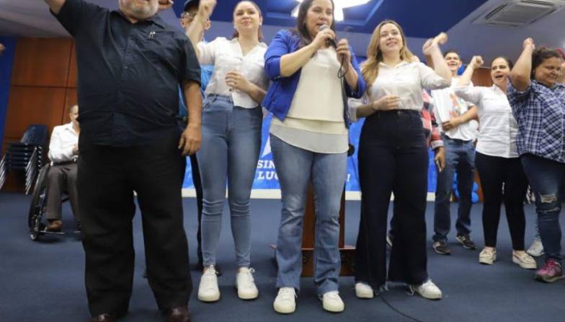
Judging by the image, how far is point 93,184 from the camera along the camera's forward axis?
4.47 ft

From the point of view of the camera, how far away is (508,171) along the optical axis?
237 centimetres

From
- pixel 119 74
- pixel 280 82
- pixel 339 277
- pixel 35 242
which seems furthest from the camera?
pixel 35 242

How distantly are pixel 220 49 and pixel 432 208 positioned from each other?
4.57m

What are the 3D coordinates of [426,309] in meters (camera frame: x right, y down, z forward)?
(0.63, 0.64, 1.56)

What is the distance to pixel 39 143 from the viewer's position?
241 inches

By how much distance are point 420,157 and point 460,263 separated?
41.7 inches

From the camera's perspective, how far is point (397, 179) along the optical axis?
1728mm

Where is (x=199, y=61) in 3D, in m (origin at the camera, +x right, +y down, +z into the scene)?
(-0.39, -0.47, 1.81)

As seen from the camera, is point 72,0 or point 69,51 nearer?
point 72,0

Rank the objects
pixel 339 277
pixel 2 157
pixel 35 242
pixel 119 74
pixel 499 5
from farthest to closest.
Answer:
pixel 2 157
pixel 499 5
pixel 35 242
pixel 339 277
pixel 119 74

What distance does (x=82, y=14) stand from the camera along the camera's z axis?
4.43 ft

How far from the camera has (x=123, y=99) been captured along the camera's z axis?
1314 millimetres

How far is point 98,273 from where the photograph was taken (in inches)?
55.6

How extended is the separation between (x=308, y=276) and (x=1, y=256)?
1.92 m

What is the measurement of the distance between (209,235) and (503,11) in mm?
5006

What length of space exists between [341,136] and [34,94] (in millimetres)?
6805

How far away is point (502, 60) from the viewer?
254 centimetres

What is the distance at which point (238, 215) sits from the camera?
69.3 inches

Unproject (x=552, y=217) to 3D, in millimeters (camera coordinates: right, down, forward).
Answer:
(1473, 309, 1926)

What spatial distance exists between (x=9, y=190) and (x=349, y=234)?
5942 mm

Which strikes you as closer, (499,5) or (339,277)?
(339,277)

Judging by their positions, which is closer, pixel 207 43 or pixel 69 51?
pixel 207 43
